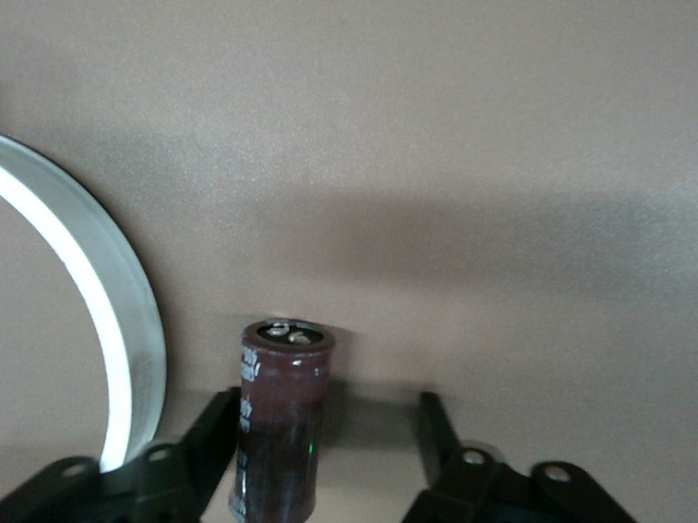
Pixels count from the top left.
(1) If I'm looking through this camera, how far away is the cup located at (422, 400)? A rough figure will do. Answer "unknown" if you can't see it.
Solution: unknown
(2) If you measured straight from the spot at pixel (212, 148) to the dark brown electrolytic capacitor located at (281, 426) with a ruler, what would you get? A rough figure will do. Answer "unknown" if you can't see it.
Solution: 92 millimeters.
